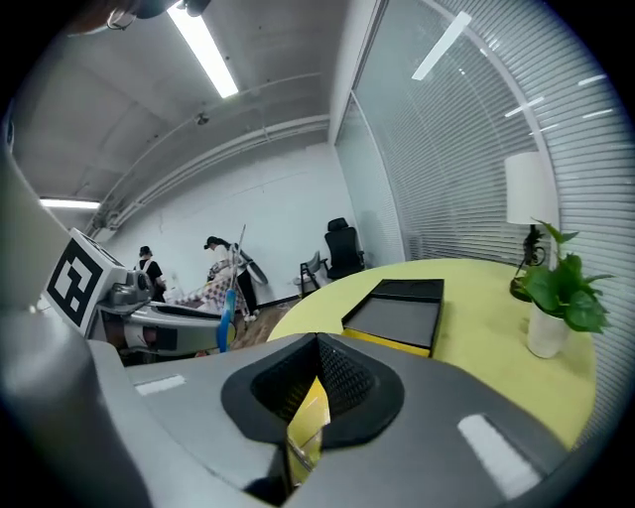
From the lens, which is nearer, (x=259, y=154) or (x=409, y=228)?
(x=409, y=228)

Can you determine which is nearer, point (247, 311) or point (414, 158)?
point (414, 158)

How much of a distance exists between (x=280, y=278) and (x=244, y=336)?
1139 millimetres

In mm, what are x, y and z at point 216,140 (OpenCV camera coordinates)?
(-1830, -2101, 2028)

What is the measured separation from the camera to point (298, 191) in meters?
2.434

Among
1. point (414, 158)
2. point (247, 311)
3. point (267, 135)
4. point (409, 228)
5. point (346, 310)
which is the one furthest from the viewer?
point (247, 311)

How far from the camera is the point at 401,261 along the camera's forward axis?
1328mm

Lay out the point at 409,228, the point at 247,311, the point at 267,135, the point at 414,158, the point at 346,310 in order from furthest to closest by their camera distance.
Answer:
the point at 247,311, the point at 267,135, the point at 409,228, the point at 414,158, the point at 346,310

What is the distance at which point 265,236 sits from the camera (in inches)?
98.94

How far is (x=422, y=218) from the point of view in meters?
0.916

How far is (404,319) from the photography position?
0.294 m

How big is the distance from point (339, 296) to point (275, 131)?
2.498 metres

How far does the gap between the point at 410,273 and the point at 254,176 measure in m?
2.769

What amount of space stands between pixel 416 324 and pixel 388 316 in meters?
0.074

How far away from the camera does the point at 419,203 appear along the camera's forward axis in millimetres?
901

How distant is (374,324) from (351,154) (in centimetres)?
200.2

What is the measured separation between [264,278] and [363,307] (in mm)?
2248

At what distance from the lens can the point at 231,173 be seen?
7.690 ft

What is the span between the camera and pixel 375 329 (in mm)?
299

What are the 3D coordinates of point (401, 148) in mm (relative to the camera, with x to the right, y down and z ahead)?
(608, -772, 861)

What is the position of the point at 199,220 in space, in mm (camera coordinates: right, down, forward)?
(-2243, -663, 2407)

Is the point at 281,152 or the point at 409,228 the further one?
the point at 281,152

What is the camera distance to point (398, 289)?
0.405 meters
